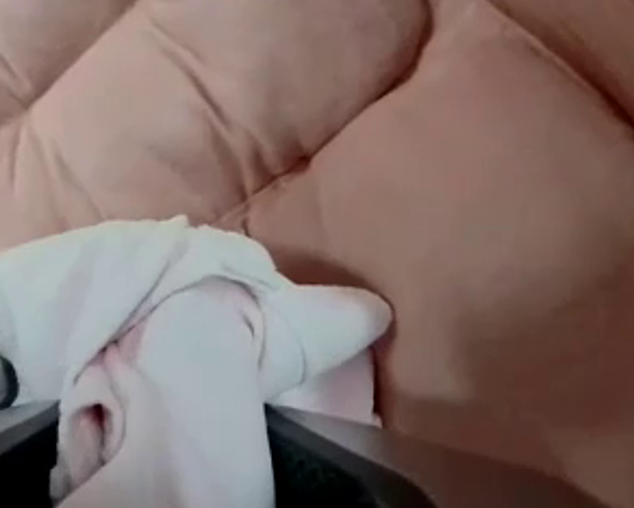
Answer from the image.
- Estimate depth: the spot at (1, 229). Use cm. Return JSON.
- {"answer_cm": 13.2}
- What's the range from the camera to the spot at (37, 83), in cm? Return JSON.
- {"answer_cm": 12.6}
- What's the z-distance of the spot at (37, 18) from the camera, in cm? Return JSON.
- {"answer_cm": 10.8}
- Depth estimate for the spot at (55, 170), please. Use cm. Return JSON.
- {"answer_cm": 13.5}
